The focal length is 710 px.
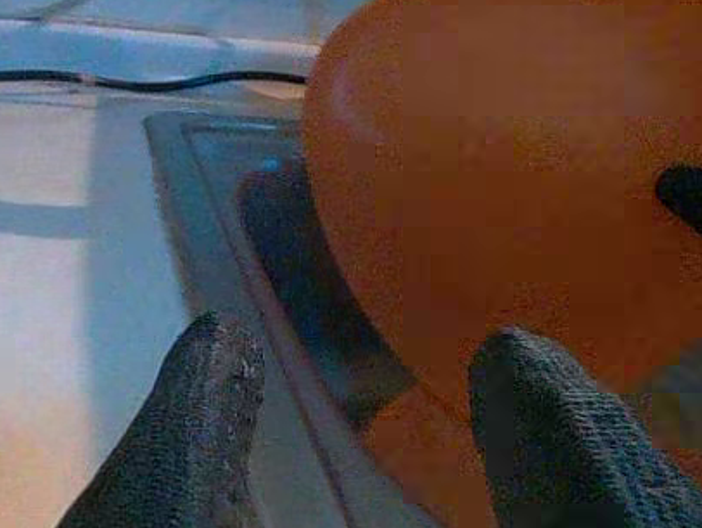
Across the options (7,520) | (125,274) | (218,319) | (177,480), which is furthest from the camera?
(125,274)

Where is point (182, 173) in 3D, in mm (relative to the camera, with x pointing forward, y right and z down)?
(324, -78, -41)

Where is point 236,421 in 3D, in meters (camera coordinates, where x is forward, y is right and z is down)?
(0.077, -0.013, 0.018)

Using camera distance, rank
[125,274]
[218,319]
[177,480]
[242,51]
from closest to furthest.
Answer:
[177,480] < [218,319] < [125,274] < [242,51]

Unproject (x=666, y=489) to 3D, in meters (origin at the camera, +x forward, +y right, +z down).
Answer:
(0.065, 0.029, 0.021)

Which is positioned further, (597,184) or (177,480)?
(597,184)

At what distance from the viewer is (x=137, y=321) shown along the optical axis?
8.44 inches

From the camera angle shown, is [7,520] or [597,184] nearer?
[7,520]

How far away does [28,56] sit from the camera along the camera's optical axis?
41.1cm

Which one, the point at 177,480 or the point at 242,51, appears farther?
the point at 242,51

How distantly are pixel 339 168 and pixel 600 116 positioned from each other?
10.1cm

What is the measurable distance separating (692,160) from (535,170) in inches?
2.11

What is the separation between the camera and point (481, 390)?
0.320 feet

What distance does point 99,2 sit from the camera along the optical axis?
43.1 cm

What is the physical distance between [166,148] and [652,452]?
0.313 metres

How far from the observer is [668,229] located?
0.263 metres

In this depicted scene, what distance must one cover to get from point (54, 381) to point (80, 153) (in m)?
0.174

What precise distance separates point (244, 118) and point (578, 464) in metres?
0.362

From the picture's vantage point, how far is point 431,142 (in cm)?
28.0

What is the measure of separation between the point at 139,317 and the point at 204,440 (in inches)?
6.09

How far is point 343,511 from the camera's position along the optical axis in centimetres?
15.2

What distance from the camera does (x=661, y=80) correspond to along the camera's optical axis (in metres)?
0.268

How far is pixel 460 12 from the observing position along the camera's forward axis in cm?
29.4
